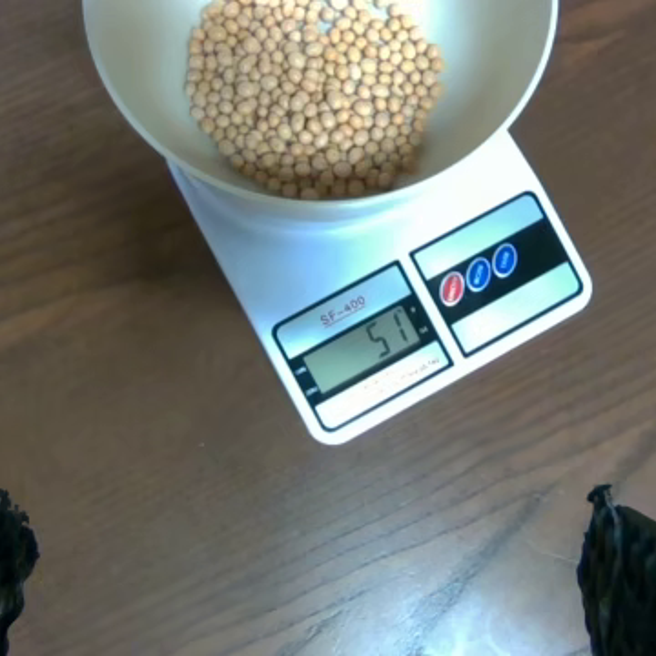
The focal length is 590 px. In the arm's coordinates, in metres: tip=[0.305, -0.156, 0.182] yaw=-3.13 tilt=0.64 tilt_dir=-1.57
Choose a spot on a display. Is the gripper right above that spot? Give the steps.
Display: pixel (385, 336)
Spot straight below the gripper: (306, 473)
Offset right in the image ≈ 0.037 m
Offset up in the image ≈ 0.063 m
Image right, in the arm's axes = (cos(yaw), sin(yaw)) = (cos(-3.13), sin(-3.13)) = (-1.000, -0.012)
Image up, in the arm's axes = (-sin(yaw), cos(yaw)) = (0.012, -1.000)
Move = offset right × image right + offset up × image up = 0.037 × (-1.000, -0.012) + 0.063 × (0.012, -1.000) = (-0.036, -0.063) m
New position = tip + move = (0.305, -0.156) + (-0.036, -0.063) = (0.269, -0.219) m
Distance to move = √((-0.036)² + (-0.063)²) = 0.073 m
Lined up (within 0.02 m)? 0.073 ≥ 0.02, so no
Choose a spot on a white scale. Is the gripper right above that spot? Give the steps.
White scale: pixel (389, 299)
Spot straight below the gripper: (306, 473)
Offset right in the image ≈ 0.038 m
Offset up in the image ≈ 0.080 m
Image right, in the arm's axes = (cos(yaw), sin(yaw)) = (cos(-3.13), sin(-3.13)) = (-1.000, -0.012)
Image up, in the arm's axes = (-sin(yaw), cos(yaw)) = (0.012, -1.000)
Move = offset right × image right + offset up × image up = 0.038 × (-1.000, -0.012) + 0.080 × (0.012, -1.000) = (-0.037, -0.080) m
New position = tip + move = (0.305, -0.156) + (-0.037, -0.080) = (0.268, -0.236) m
Distance to move = √((-0.037)² + (-0.080)²) = 0.088 m
Lined up (within 0.02 m)? 0.088 ≥ 0.02, so no
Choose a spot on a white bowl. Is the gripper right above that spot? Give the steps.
White bowl: pixel (491, 35)
Spot straight below the gripper: (306, 473)
Offset right in the image ≈ 0.073 m
Offset up in the image ≈ 0.175 m
Image right, in the arm's axes = (cos(yaw), sin(yaw)) = (cos(-3.13), sin(-3.13)) = (-1.000, -0.012)
Image up, in the arm's axes = (-sin(yaw), cos(yaw)) = (0.012, -1.000)
Move = offset right × image right + offset up × image up = 0.073 × (-1.000, -0.012) + 0.175 × (0.012, -1.000) = (-0.071, -0.176) m
New position = tip + move = (0.305, -0.156) + (-0.071, -0.176) = (0.234, -0.332) m
Distance to move = √((-0.071)² + (-0.176)²) = 0.190 m
Lined up (within 0.02 m)? 0.190 ≥ 0.02, so no
